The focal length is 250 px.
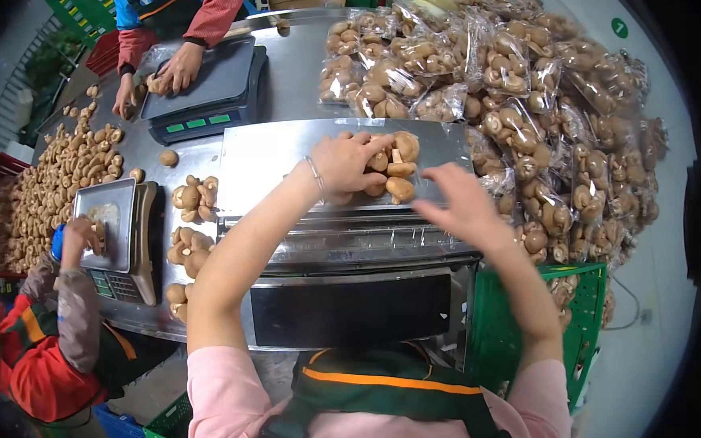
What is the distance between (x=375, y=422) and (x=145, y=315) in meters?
0.711

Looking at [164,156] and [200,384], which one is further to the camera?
[164,156]

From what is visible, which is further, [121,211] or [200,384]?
[121,211]

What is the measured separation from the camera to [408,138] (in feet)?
1.311

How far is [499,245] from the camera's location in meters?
0.269

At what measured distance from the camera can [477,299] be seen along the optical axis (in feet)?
1.820

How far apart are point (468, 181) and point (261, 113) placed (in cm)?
59.9

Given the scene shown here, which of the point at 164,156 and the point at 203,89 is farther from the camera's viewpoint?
the point at 164,156

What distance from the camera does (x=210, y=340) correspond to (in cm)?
20.0

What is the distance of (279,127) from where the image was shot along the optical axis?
0.431m

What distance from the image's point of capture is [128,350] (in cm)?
44.9

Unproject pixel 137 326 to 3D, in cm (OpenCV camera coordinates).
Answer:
(-63.4, 32.8, 47.6)

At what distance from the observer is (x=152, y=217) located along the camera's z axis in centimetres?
52.2

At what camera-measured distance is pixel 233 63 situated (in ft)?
1.699

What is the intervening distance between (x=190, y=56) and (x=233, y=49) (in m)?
0.148

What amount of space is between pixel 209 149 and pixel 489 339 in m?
0.892

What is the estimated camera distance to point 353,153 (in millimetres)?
325

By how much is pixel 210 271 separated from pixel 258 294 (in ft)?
0.719

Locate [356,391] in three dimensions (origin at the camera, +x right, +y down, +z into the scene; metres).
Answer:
(0.012, 0.195, 0.229)

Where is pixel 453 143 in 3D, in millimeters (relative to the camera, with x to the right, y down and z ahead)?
(215, -155, 461)

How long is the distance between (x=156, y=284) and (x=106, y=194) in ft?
1.055
